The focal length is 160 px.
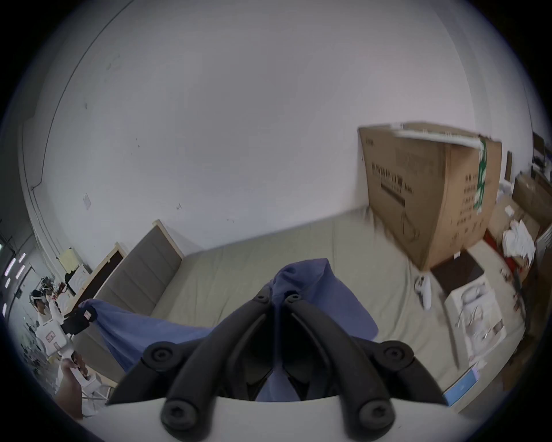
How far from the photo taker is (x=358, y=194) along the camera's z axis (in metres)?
0.96

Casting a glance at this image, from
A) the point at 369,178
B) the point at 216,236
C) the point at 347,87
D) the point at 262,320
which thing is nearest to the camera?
the point at 262,320

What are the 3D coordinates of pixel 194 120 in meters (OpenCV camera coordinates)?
(-0.473, -0.585, 0.752)

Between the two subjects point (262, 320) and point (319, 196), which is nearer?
point (262, 320)

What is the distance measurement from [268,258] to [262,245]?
0.15 m

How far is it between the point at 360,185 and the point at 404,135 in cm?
53.2

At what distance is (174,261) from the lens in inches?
43.99

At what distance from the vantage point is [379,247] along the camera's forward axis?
2.197 ft

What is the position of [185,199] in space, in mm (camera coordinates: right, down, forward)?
(-626, -148, 1012)

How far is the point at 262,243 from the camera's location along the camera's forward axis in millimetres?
1030

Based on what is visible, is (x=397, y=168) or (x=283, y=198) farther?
(x=283, y=198)

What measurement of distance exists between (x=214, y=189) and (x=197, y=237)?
0.44 metres

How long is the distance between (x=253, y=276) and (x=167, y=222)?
2.773 feet

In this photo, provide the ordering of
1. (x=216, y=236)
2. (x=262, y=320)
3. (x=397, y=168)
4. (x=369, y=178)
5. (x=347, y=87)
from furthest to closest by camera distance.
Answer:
(x=216, y=236) → (x=369, y=178) → (x=347, y=87) → (x=397, y=168) → (x=262, y=320)

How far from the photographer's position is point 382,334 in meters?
0.37

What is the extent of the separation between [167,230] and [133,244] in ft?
2.04

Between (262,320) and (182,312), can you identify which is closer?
(262,320)

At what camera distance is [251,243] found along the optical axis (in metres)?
1.06

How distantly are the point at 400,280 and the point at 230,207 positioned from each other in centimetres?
100.7

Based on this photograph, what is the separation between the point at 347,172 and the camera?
0.90 metres

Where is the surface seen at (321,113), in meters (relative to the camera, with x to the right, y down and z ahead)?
(0.245, -0.577, 0.734)

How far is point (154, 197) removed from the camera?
100.4 cm

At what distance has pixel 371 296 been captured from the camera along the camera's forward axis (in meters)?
0.50
